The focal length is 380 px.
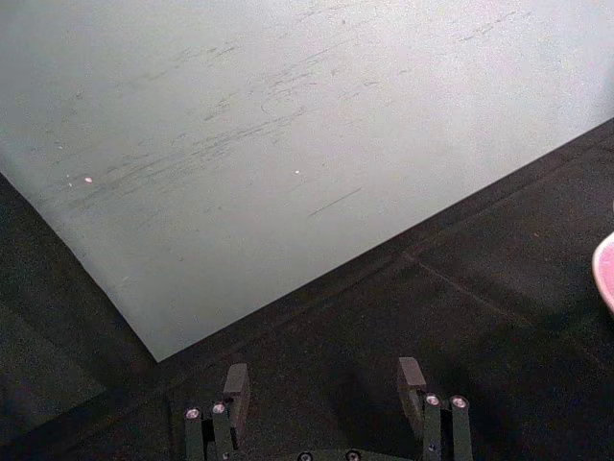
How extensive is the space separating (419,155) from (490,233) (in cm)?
43.0

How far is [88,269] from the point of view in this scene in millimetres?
644

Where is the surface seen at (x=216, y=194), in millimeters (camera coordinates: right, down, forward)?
(-165, -54, 678)

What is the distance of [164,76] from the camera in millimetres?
595

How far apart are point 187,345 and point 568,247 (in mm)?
658

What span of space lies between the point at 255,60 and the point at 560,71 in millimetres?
707

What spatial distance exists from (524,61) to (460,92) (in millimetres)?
173

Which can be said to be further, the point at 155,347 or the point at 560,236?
the point at 155,347

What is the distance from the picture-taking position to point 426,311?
340 mm

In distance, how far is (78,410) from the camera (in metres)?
0.400

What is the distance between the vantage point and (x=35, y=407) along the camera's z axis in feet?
1.722

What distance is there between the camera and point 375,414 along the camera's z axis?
273 mm

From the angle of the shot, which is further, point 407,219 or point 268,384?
point 407,219

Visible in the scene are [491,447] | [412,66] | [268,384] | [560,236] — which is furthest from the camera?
[412,66]

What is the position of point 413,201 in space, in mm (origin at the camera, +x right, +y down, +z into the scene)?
(228, -51, 828)

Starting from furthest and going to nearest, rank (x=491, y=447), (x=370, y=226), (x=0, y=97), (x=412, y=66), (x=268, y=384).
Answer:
(x=370, y=226) → (x=412, y=66) → (x=0, y=97) → (x=268, y=384) → (x=491, y=447)

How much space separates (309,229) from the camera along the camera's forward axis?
2.495 ft

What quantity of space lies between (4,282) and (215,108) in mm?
402

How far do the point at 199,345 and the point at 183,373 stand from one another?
3.7 cm

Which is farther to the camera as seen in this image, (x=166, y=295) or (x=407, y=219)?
(x=407, y=219)

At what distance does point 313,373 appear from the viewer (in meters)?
0.323

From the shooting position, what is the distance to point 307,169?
0.722 m

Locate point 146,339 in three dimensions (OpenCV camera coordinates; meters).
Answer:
(-0.308, 0.218, 0.714)
